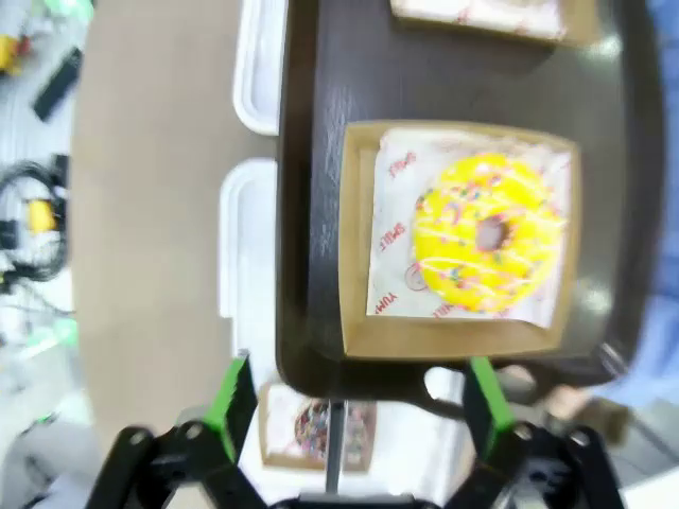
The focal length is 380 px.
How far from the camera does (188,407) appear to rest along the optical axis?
477 mm

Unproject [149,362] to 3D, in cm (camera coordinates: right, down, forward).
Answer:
(-26.2, 13.5, 47.3)

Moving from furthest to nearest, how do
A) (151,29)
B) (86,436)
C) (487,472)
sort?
1. (86,436)
2. (151,29)
3. (487,472)

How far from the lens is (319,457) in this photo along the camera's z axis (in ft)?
1.49

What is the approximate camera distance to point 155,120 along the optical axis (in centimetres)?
41.8

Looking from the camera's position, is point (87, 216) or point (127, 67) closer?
point (127, 67)

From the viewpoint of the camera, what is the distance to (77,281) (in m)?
0.45

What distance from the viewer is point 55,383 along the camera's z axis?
558 millimetres

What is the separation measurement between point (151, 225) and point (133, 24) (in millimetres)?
280

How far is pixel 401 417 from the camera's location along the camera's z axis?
0.48 m

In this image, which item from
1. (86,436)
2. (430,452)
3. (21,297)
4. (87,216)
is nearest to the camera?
(87,216)

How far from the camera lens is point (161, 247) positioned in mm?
446

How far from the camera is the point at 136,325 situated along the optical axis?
0.46 metres

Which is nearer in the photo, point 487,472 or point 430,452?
point 487,472

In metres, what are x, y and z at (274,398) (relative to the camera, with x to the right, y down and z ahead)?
(-0.084, 0.172, 0.469)

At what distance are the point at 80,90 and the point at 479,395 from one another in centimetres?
57.4

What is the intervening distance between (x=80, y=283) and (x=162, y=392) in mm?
194

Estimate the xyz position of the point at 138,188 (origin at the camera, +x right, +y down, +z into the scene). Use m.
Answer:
(-0.254, -0.096, 0.433)

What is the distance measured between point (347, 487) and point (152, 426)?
29.8 cm

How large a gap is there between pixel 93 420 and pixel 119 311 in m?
0.21

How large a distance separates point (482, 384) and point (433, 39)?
0.21 metres

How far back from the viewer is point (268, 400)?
46.8 centimetres
